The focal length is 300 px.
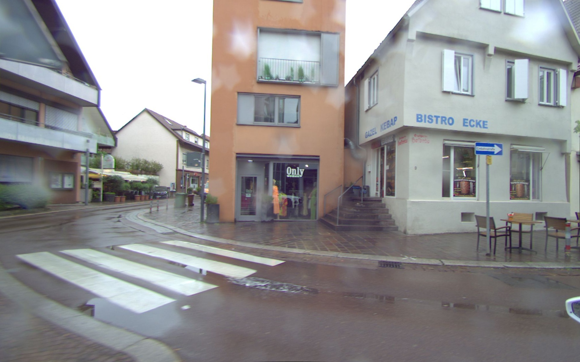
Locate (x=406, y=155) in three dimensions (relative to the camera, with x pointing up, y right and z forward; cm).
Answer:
(91, 385, 1006)

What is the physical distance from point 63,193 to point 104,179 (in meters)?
5.17

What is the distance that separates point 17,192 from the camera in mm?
14724

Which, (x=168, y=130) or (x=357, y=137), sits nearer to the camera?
(x=357, y=137)

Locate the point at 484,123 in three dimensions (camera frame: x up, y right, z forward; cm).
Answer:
(204, 679, 1051)

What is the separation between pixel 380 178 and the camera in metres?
13.1

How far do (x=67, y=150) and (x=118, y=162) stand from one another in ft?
37.3

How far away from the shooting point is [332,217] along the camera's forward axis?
1165cm

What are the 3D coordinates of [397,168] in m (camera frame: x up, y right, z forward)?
(0.50, 3.75, 10.61)

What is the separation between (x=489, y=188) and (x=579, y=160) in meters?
5.26

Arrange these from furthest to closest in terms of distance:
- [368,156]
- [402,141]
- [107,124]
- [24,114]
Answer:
[107,124] > [24,114] > [368,156] > [402,141]

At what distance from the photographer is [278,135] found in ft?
43.6

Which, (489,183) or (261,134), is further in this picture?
(261,134)

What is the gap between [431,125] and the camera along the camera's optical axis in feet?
33.0

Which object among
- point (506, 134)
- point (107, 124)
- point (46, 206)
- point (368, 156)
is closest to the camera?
point (506, 134)

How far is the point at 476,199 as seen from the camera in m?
10.6

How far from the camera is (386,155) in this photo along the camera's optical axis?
14370mm

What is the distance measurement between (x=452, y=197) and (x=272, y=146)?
24.2 ft

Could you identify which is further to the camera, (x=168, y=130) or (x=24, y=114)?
(x=168, y=130)

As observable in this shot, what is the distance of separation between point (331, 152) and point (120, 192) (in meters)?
23.0

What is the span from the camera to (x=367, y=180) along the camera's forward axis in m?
13.4

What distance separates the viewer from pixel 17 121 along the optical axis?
16.7 metres

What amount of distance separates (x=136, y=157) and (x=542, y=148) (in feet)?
118
